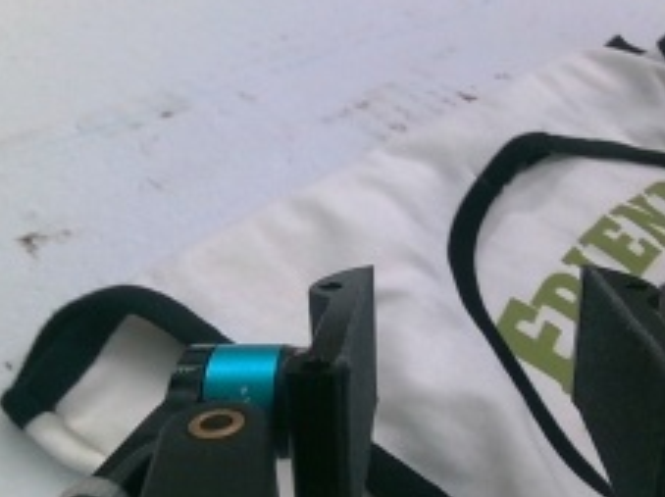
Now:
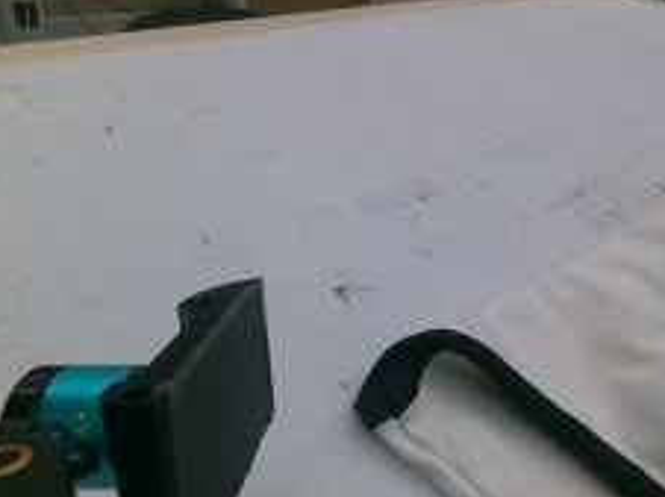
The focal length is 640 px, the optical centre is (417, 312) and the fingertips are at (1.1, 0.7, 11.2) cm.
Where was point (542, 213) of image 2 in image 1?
[316, 129]
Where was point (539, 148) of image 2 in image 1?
[326, 52]
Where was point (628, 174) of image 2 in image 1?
[425, 81]
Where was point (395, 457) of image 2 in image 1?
[52, 461]
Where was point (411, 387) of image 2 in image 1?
[77, 367]
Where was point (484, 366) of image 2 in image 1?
[169, 328]
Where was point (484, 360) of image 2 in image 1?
[170, 320]
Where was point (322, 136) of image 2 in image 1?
[45, 41]
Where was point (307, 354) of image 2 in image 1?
out of view
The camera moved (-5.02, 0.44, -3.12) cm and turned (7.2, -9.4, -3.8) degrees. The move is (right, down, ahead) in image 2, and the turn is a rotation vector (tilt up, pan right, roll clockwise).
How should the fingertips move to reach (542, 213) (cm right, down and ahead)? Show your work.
In image 1: (316, 129)
Lens distortion: small
Without the rotation = (316, 129) rotated by (-7.2, 9.4, 3.8) degrees = (432, 212)
Disparity in x = 432 − 542 = -110 px
Pixels from centre = 432 − 417 = 15 px
Depth = (focal length × move right − pixels from centre × move ahead) / disparity = (640 × (-5.02) − 15 × (-3.12)) / (-110) = (-3212.8 − (-46.8)) / (-110) = -3166 / (-110) = 28.8 cm
Right of the camera = (x − centre x) × depth / focal length = (542 − 417) × 28.8 / 640 = 5.6 cm
Down from the camera = (y − centre y) × depth / focal length = (213 − 312) × 28.8 / 640 = -4.5 cm
From the fingertips = (right, down, depth) − fingertips = (5.6, -4.5, 28.8) − (1.1, 0.7, 11.2) = (4.5, -5.2, 17.6) cm
If I closed now, would that point be between the fingertips? no
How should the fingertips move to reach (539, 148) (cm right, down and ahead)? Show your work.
In image 1: (326, 52)
Lens distortion: small
Without the rotation = (326, 52) rotated by (-7.2, 9.4, 3.8) degrees = (447, 142)
Disparity in x = 447 − 539 = -92 px
Pixels from centre = 447 − 417 = 30 px
Depth = (focal length × move right − pixels from centre × move ahead) / disparity = (640 × (-5.02) − 30 × (-3.12)) / (-92) = (-3212.8 − (-93.6)) / (-92) = -3119.2 / (-92) = 33.9 cm
Right of the camera = (x − centre x) × depth / focal length = (539 − 417) × 33.9 / 640 = 6.5 cm
Down from the camera = (y − centre y) × depth / focal length = (148 − 312) × 33.9 / 640 = -8.7 cm
From the fingertips = (right, down, depth) − fingertips = (6.5, -8.7, 33.9) − (1.1, 0.7, 11.2) = (5.4, -9.4, 22.7) cm
If I closed now, would that point be between the fingertips? no
